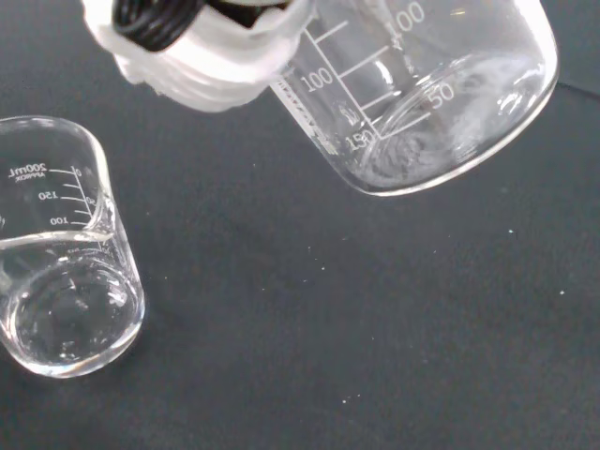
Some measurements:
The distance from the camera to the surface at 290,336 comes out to 28 cm.
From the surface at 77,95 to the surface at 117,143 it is 6 cm.
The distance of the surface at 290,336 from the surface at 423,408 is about 7 cm.
